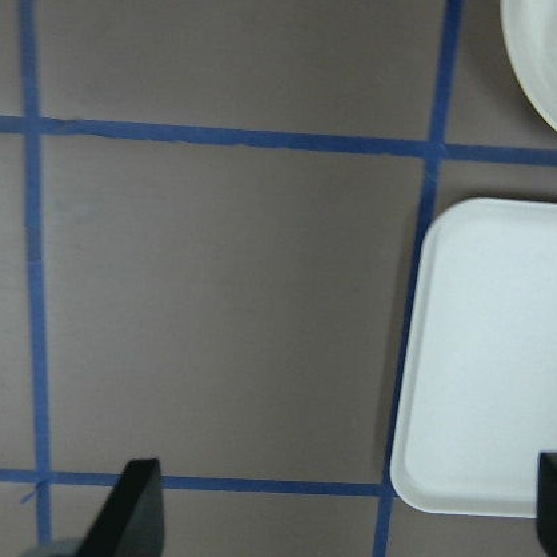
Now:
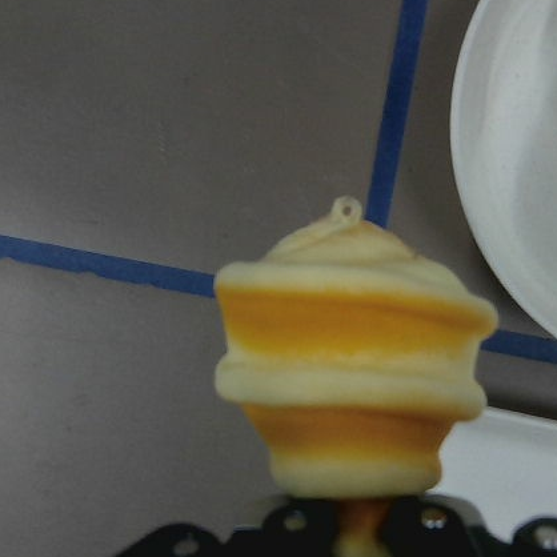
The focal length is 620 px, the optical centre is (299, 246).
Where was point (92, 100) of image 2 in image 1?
[229, 14]
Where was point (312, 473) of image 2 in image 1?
moved
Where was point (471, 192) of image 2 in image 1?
[515, 52]
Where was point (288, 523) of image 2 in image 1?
on the gripper
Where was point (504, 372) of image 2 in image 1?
[540, 177]
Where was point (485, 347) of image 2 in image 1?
[526, 163]
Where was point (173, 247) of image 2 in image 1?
[300, 118]
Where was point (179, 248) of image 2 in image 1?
[304, 119]
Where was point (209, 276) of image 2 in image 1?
[328, 136]
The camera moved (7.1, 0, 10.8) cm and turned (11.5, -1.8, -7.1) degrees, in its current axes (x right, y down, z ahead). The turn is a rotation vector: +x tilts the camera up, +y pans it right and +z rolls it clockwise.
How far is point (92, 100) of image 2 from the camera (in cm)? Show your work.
Match in image 1: (229, 14)
Lens distortion: small
Corrected for the turn = (229, 14) rotated by (-11.5, 1.8, 7.1) degrees = (272, 143)
Parallax in x = 272 - 92 = 180 px
Pixels from centre = 272 - 299 = -27 px
Depth = (focal length * move right - pixels from centre * move ahead) / parallax = (620 * 7.1 - (-27) * 10.8) / 180 = (4402 - (-291.6)) / 180 = 4693.6 / 180 = 26.1 cm
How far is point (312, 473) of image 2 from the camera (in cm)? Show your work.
Match in image 1: it moved, so can't triangulate
Depth by eye ~ 11.5 cm
